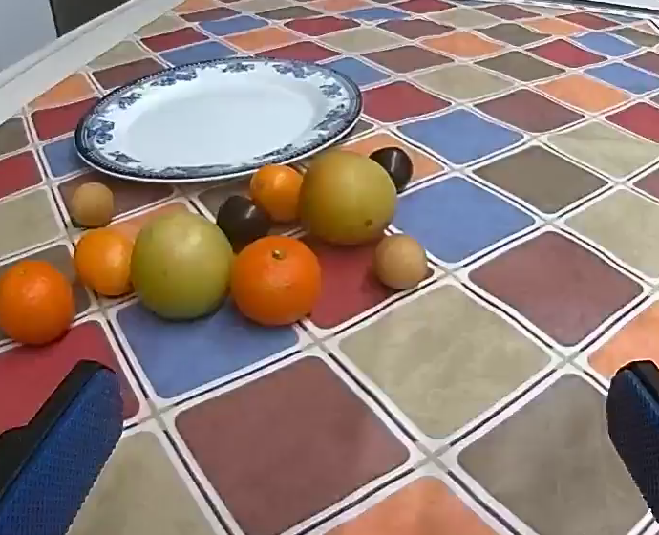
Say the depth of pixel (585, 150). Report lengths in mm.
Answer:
378 millimeters
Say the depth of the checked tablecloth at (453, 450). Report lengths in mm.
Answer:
208 millimeters
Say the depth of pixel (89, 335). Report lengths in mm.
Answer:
261 millimeters
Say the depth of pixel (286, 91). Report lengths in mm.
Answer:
466 millimeters
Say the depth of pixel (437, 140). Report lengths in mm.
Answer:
394 millimeters
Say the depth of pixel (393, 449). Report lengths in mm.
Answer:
210 millimeters
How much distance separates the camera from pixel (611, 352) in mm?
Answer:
237 millimeters
